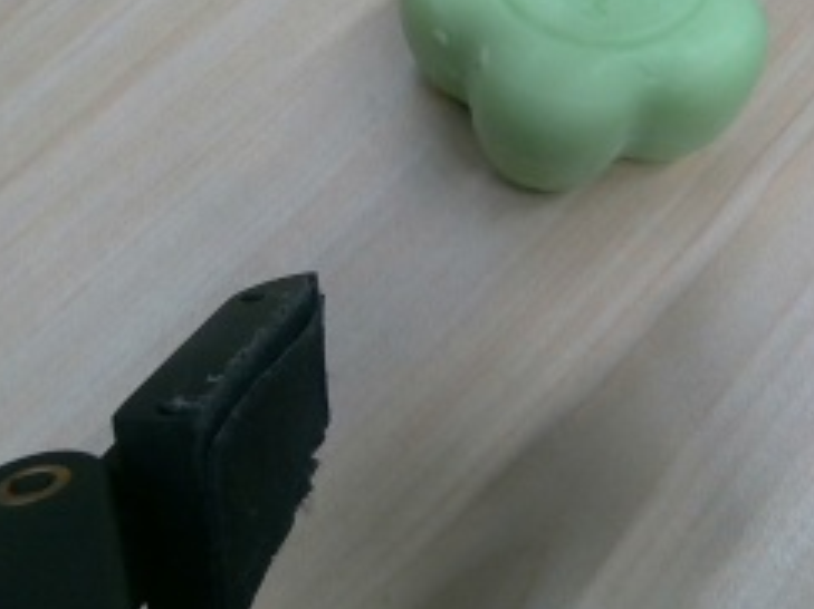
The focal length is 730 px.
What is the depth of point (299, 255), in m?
0.141
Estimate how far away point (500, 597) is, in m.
0.127
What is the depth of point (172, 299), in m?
0.138
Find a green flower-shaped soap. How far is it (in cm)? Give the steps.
Pixel: (584, 15)
Endpoints: (407, 31), (765, 31)
Apparent size = 765 - 407 = 358 px
Real size ≈ 6.1 cm
Distance = focal length * real size / apparent size = 730 * 6.1 / 358 = 12.4 cm
